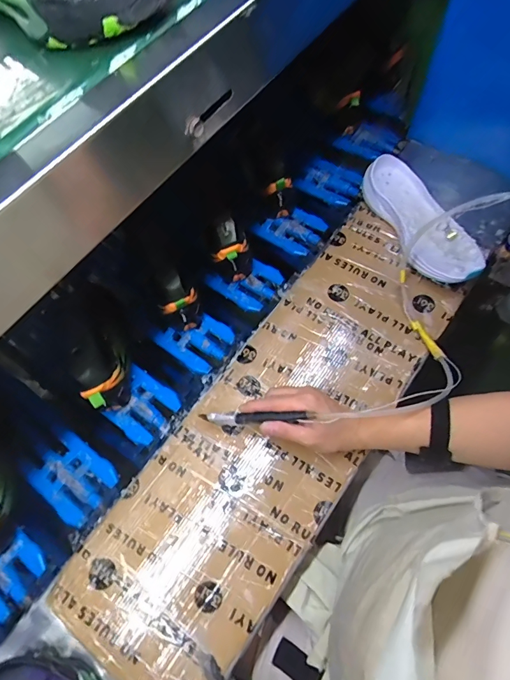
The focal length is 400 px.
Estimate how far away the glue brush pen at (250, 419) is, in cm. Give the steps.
Edge pixels: (205, 420), (314, 416)
True size parallel to the image plane ≈ 14.2 cm
Size in pixels = √((314 − 205)² + (420 − 416)²) = 109 px
Depth = focal length × true size ÷ size in pixels = 400 × 14.2 ÷ 109 = 52.1 cm
